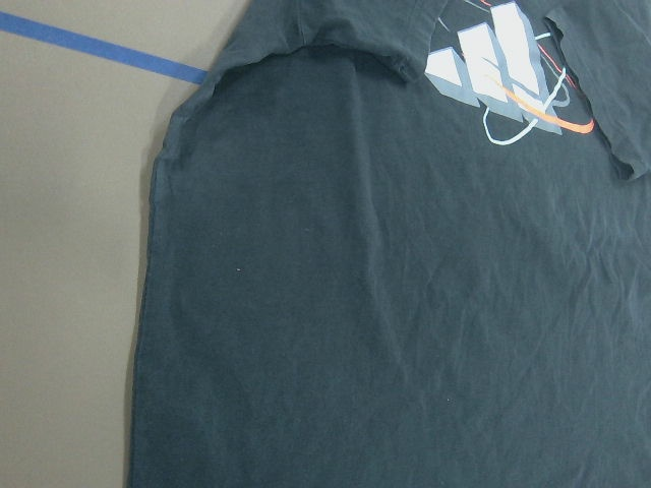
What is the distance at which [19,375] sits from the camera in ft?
0.78

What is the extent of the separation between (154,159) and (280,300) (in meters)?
0.11

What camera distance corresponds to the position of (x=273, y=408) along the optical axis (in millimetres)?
295

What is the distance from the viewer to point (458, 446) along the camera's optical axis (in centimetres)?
35.9

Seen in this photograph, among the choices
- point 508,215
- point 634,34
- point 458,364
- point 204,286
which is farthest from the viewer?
point 634,34

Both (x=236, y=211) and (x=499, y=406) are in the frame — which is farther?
(x=499, y=406)

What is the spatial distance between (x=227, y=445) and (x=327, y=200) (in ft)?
0.55

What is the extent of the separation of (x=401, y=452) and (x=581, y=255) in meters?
0.26

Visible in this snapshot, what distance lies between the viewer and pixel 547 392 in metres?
0.41

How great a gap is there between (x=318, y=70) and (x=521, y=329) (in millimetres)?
267

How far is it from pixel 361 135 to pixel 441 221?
0.306 feet

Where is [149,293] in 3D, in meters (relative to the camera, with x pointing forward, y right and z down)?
(0.268, -0.100, 0.026)

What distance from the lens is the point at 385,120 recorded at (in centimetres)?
35.3

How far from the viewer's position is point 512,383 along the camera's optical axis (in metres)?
0.39

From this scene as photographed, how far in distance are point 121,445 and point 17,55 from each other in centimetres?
21.6

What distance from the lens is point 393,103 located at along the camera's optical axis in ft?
1.18

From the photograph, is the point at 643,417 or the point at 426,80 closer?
the point at 426,80

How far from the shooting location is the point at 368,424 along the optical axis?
1.066 ft

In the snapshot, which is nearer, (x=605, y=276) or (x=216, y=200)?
(x=216, y=200)

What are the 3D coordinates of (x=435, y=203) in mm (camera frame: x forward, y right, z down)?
(369, 86, -33)

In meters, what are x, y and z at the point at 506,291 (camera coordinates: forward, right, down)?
(0.395, 0.150, 0.037)

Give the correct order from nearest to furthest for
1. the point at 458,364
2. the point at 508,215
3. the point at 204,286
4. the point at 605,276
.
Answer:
the point at 204,286
the point at 458,364
the point at 508,215
the point at 605,276

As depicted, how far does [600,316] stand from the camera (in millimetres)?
450
